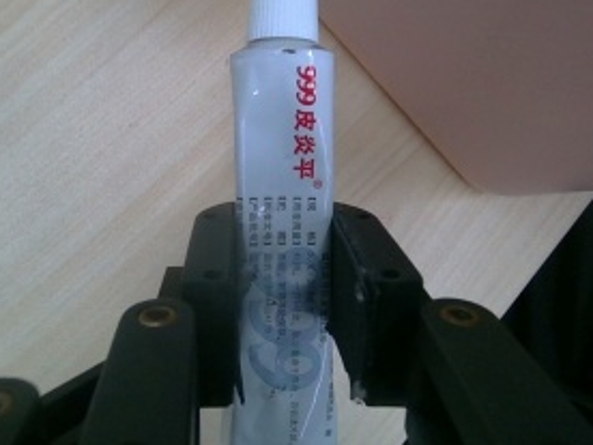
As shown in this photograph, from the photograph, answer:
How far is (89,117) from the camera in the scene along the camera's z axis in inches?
6.34

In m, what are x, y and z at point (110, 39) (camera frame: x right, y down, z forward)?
(-0.069, -0.068, 0.164)

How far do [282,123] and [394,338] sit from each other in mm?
46

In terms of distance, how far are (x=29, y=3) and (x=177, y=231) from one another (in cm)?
9.8

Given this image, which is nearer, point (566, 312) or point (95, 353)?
point (95, 353)

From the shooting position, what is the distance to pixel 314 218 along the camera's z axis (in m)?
0.098

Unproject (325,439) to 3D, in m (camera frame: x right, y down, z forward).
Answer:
(0.006, 0.047, 0.103)

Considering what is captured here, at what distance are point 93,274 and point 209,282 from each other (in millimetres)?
104

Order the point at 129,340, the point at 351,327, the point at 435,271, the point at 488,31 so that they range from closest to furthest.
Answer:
the point at 129,340, the point at 351,327, the point at 488,31, the point at 435,271

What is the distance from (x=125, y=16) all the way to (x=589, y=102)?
0.153m

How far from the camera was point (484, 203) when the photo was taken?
221mm

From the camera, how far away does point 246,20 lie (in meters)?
0.183

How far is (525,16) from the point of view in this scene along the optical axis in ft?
0.424

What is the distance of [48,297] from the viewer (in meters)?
0.156

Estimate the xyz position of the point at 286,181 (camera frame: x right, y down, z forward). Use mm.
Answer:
(-2, -8, 97)

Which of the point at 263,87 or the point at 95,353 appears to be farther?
the point at 95,353

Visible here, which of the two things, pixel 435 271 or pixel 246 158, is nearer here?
pixel 246 158

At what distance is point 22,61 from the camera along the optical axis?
153 mm

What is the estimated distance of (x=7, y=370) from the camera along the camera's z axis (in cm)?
15.1

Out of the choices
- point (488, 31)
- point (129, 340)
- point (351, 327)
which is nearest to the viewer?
point (129, 340)

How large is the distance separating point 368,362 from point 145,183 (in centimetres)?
11.7

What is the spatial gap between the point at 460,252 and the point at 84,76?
0.172 m

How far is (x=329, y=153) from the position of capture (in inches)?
3.89
